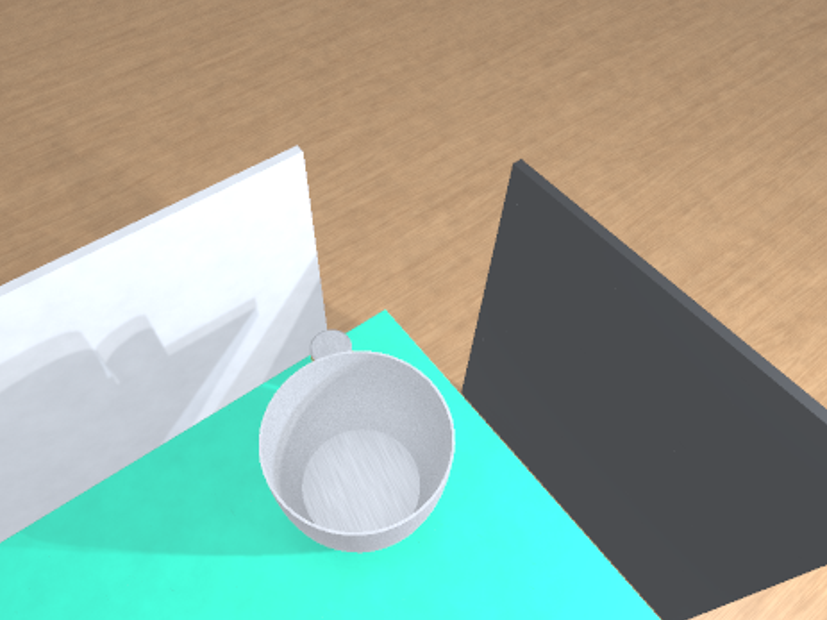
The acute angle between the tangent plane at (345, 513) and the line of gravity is 90°.
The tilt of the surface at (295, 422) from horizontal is 81°.
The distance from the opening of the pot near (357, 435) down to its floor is 19 cm.
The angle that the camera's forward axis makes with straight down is 34°.
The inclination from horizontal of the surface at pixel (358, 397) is 78°.
